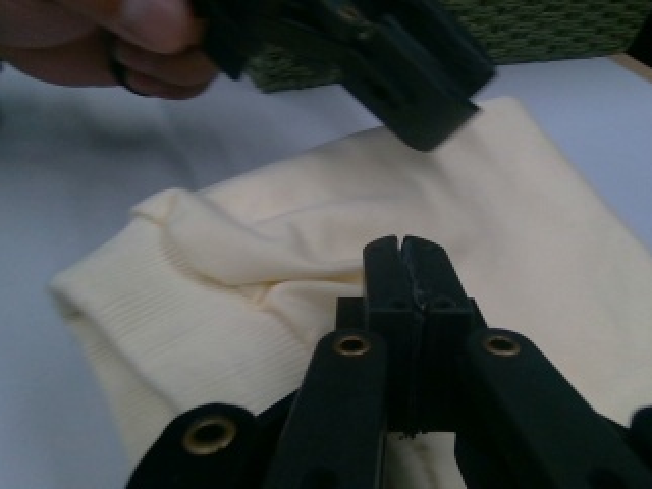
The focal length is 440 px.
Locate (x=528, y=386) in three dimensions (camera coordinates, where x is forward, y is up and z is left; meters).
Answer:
(0.058, -0.019, -0.027)

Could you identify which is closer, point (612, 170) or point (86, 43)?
point (86, 43)

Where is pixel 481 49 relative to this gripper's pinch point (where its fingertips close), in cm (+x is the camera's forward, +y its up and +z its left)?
(3.3, 7.2, -3.4)

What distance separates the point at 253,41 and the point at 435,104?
0.179 feet

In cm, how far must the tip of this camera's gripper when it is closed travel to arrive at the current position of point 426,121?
5.2

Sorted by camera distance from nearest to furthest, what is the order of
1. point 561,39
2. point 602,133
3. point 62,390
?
point 62,390 < point 602,133 < point 561,39

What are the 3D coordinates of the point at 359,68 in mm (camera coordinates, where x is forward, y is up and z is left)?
(131, 52, -10)

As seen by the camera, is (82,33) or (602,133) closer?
(82,33)

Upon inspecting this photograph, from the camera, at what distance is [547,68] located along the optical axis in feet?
1.196

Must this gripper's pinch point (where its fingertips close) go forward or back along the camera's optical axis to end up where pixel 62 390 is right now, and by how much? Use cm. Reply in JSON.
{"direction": "forward", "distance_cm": 3.7}

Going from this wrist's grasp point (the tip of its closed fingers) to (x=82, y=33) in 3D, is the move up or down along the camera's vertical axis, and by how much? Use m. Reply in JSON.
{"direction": "up", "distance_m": 0.080}

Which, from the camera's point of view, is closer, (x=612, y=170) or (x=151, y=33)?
(x=151, y=33)

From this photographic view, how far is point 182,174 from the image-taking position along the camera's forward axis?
0.222m

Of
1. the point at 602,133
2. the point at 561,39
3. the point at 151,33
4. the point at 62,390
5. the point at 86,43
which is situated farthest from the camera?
the point at 561,39

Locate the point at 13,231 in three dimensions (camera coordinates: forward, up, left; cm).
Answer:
(18.9, 0.5, 12.5)

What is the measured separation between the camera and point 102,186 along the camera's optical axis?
21.1 cm

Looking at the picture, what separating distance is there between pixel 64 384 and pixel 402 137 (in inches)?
5.32

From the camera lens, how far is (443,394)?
0.247ft

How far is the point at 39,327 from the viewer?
0.162 metres

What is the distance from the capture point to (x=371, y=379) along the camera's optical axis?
6.0cm

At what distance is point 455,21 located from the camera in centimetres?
14.4

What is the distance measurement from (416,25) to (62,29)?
119mm

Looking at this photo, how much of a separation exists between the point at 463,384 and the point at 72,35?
6.77 inches

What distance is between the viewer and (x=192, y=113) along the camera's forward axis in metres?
0.257

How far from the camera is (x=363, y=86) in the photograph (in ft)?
0.444

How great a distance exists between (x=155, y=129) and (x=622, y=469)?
0.816 feet

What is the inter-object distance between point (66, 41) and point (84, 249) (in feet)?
0.254
